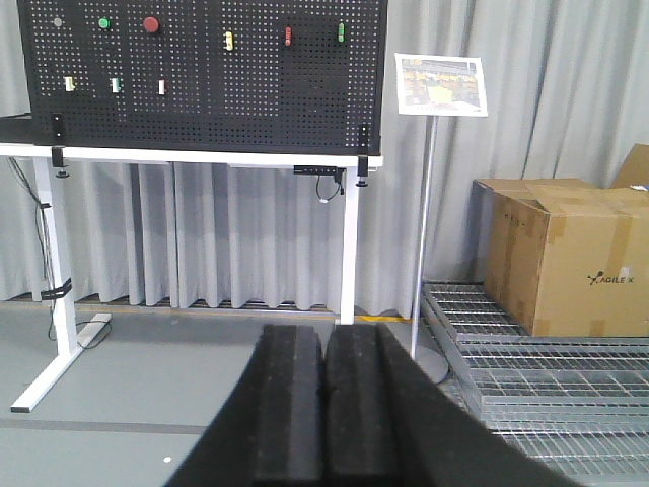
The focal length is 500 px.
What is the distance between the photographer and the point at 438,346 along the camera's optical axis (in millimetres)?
2073

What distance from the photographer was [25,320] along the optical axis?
2230 mm

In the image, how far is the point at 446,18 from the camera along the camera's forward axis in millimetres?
2085

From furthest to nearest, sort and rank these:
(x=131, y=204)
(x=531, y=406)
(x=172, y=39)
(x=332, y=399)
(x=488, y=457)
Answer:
(x=131, y=204), (x=531, y=406), (x=172, y=39), (x=332, y=399), (x=488, y=457)

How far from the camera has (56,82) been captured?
55.56 inches

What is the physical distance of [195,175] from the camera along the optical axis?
2190 millimetres

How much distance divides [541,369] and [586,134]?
1.161 m

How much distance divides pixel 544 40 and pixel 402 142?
2.477ft

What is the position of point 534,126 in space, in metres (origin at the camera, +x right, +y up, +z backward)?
(0.945, 0.456, -2.264)

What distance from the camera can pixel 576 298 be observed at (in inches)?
68.56

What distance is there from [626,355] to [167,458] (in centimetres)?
158.3

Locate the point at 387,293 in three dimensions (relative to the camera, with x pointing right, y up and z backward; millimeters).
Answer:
(304, -314, -2384)

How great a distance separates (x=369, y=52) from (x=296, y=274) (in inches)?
47.05

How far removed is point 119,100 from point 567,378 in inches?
64.92

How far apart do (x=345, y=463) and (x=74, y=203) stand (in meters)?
2.474

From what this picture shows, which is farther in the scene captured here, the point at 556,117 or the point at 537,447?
the point at 556,117

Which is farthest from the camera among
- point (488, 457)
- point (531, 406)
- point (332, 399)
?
point (531, 406)

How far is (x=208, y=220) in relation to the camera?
2234mm

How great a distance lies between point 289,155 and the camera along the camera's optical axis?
1.470 meters

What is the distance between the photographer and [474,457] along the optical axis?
67mm

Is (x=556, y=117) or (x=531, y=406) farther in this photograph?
(x=556, y=117)

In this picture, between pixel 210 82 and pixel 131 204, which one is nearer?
pixel 210 82

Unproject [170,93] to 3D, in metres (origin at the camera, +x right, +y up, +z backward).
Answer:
(-0.434, 0.381, -1.430)
